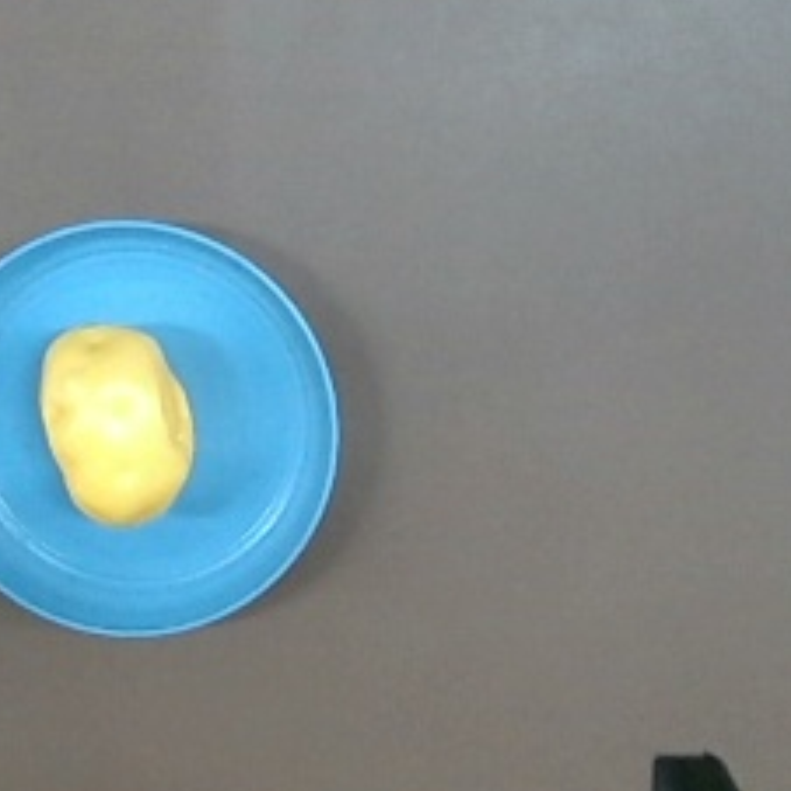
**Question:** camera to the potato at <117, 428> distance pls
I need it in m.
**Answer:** 0.60 m.

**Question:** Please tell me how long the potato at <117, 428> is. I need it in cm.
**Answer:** 9 cm.

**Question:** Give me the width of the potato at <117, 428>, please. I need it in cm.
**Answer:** 6 cm.

